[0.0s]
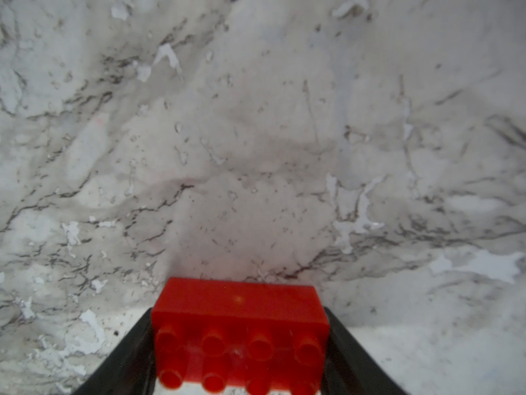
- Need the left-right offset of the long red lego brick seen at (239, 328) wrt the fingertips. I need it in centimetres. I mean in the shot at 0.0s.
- right 0.2 cm
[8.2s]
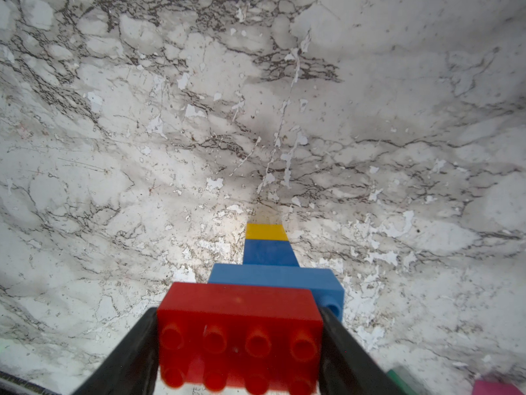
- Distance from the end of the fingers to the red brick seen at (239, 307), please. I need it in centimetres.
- 2.1 cm
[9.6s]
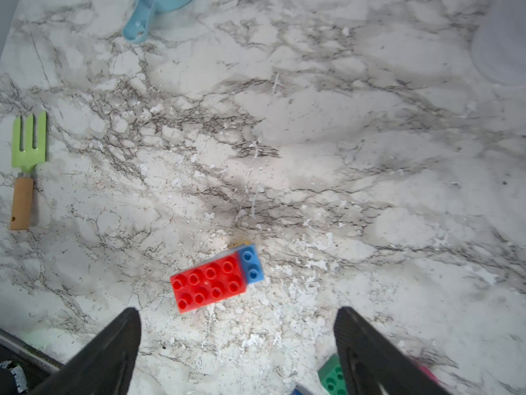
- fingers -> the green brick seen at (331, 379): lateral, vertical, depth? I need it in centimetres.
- right 11.5 cm, down 20.4 cm, forward 8.0 cm
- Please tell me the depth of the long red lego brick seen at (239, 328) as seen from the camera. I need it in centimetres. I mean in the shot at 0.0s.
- 7.9 cm
